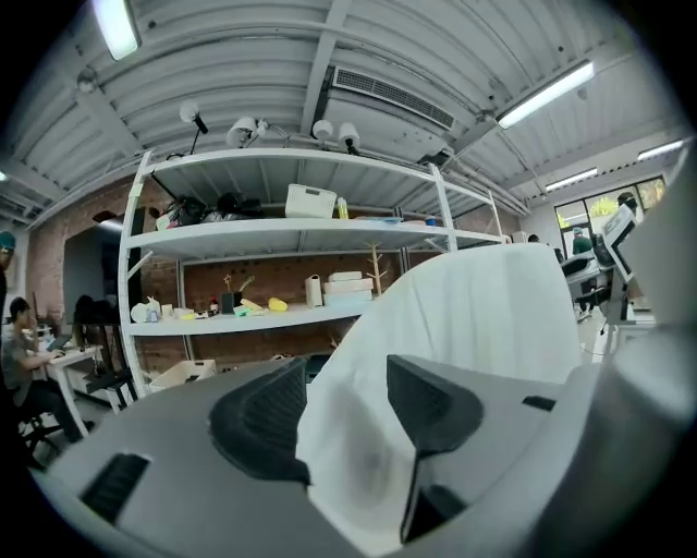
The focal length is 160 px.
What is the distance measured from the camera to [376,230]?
2.752 ft

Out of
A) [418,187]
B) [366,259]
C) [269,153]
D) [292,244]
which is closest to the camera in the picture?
[269,153]

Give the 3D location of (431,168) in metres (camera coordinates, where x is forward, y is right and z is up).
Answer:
(1.029, 0.627, 0.836)

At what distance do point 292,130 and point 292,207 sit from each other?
4.844ft

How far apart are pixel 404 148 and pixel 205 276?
7.380ft

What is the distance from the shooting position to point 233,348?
108.9cm

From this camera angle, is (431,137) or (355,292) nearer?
(355,292)

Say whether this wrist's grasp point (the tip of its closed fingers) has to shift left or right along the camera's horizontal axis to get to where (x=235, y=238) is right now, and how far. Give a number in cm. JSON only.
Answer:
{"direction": "left", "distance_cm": 55.4}

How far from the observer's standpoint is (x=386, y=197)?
1.349 meters

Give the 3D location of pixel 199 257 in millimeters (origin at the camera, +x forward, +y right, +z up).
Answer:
(958, -1091, 154)

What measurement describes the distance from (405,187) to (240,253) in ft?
4.484

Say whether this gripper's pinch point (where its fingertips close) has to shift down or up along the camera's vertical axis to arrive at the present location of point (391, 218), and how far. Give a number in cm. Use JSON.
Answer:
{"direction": "up", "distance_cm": 37.8}

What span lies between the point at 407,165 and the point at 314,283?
181.4cm

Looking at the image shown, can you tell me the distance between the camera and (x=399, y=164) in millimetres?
1623

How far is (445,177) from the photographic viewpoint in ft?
6.061

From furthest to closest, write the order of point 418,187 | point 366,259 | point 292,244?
1. point 366,259
2. point 418,187
3. point 292,244

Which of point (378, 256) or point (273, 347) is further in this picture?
point (378, 256)

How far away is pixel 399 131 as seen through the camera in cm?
122.3

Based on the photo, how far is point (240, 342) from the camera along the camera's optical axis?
3.647 ft

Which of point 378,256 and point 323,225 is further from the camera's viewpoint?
point 378,256

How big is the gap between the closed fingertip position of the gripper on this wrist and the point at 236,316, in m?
0.751

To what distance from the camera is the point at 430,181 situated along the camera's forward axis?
1.021 meters

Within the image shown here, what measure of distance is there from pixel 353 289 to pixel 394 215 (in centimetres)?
113.8

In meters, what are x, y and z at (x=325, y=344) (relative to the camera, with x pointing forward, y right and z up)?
(1.350, -0.204, -0.570)

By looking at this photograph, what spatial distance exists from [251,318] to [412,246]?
152.0cm

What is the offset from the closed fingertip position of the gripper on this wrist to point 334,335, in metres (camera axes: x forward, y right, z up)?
(1.273, -0.129, -0.438)

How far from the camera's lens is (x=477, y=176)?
1.761 meters
